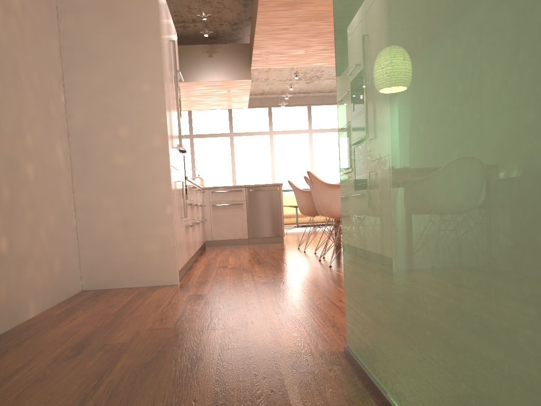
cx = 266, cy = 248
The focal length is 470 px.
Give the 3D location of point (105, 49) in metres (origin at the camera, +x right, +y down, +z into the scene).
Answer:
(-1.17, -1.44, 3.38)

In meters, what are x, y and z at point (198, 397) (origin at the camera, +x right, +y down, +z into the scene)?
(-0.20, 0.44, 1.38)

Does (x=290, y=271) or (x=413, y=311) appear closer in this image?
(x=413, y=311)

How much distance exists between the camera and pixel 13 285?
2.45 m

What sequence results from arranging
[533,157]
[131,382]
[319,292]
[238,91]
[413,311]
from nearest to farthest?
1. [533,157]
2. [413,311]
3. [131,382]
4. [319,292]
5. [238,91]

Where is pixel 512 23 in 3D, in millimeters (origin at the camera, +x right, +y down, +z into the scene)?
(325, -298, 619)

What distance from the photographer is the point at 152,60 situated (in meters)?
3.40

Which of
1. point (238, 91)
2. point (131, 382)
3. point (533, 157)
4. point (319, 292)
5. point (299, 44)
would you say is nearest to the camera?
point (533, 157)

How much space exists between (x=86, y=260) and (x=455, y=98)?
10.5 ft

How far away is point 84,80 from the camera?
133 inches

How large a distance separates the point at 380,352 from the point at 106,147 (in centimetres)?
280

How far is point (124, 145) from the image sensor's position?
11.3 ft

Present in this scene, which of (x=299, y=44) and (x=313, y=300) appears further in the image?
(x=299, y=44)

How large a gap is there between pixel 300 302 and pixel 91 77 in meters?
2.25

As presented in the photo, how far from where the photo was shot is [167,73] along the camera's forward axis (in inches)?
143

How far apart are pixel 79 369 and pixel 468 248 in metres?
1.44

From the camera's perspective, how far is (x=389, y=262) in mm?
1178

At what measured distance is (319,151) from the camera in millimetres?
12137

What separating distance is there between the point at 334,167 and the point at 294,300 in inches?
390

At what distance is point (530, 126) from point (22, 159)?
2.69 meters

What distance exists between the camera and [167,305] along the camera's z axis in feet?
9.13

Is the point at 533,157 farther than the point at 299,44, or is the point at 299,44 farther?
the point at 299,44

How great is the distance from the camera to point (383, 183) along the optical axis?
3.89ft
